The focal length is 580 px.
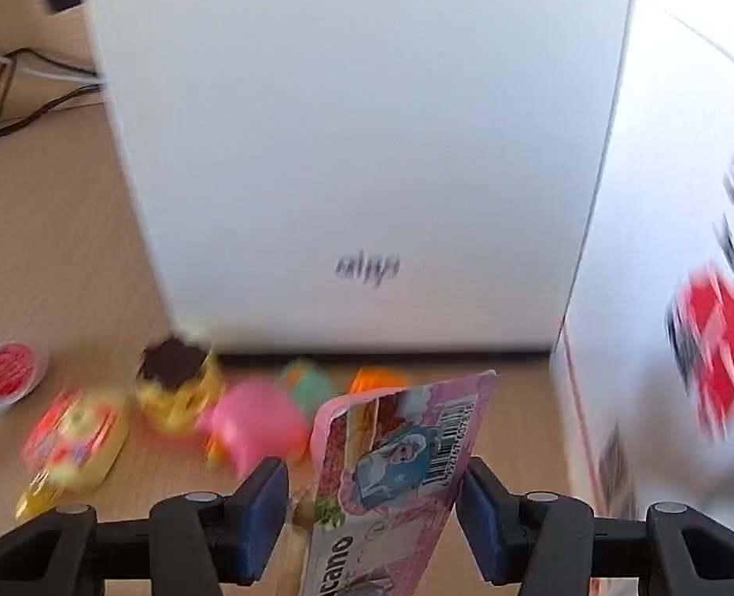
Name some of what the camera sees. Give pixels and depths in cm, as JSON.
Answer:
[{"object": "red-and-yellow toy", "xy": [79, 438], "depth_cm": 29.1}, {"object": "white carton", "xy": [716, 312], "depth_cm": 14.9}, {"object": "rounded pink toy", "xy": [252, 429], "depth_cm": 28.7}]

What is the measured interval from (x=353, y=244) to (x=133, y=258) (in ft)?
0.71

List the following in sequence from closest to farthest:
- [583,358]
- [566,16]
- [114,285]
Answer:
1. [566,16]
2. [583,358]
3. [114,285]

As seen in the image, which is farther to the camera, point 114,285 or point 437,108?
point 114,285

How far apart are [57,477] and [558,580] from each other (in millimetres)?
294

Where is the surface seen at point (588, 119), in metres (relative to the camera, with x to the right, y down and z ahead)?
(0.093, -0.077, 0.229)

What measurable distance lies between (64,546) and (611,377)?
0.738ft

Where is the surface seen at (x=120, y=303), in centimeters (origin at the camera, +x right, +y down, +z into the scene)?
(-17.0, 0.2, 38.2)

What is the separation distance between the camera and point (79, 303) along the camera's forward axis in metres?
0.39

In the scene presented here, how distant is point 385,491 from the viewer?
0.12 m

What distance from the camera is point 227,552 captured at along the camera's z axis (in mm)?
86

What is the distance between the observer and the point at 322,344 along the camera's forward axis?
1.084 feet

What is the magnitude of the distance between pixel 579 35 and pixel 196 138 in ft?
0.56

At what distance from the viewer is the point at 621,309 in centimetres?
22.8

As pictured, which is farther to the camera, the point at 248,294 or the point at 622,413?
the point at 248,294

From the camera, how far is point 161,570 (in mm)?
68

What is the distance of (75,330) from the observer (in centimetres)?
36.6

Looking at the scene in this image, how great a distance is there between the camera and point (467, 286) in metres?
0.30
